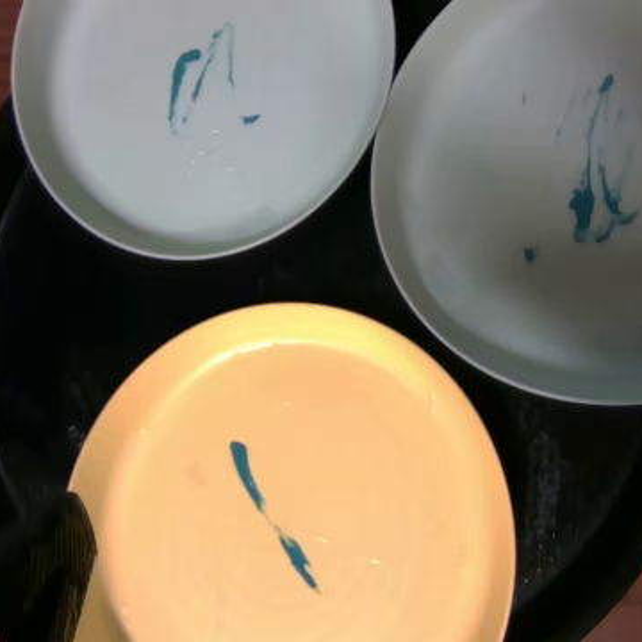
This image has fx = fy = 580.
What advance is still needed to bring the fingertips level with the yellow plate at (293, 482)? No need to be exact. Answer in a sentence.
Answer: Counting only the direction the gripper points, the yellow plate at (293, 482) is ahead of the jaw tips by 5 inches.
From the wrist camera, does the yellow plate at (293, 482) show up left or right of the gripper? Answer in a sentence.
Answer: The yellow plate at (293, 482) lies to the gripper's left.
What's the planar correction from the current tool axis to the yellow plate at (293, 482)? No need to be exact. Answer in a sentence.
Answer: Aligning the claw with the yellow plate at (293, 482) in the gripper frame takes 1 inch to the left and 4 inches down.
